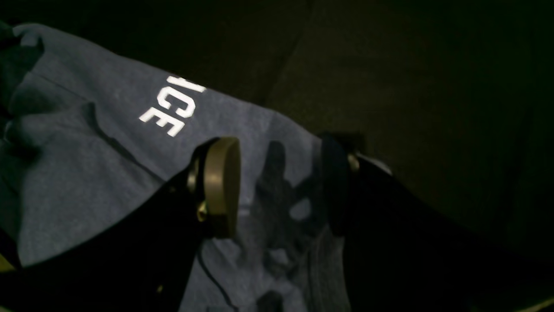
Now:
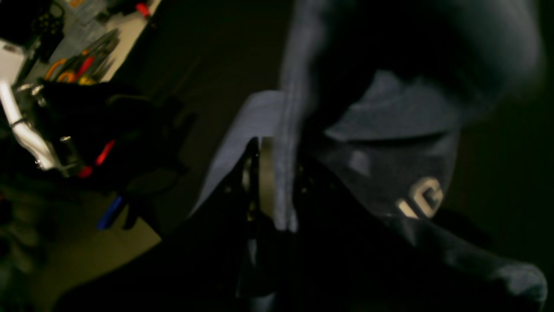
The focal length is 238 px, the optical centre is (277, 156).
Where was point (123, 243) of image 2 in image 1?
out of view
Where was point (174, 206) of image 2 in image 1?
out of view
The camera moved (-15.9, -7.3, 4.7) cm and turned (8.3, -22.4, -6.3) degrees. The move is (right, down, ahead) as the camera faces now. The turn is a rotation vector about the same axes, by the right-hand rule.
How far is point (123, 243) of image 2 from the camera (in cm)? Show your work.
Match in image 1: out of view, so can't triangulate
Depth by eye: about 31.8 cm
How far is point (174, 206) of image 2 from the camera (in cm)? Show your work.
Match in image 1: out of view, so can't triangulate
Depth by eye: about 30.8 cm
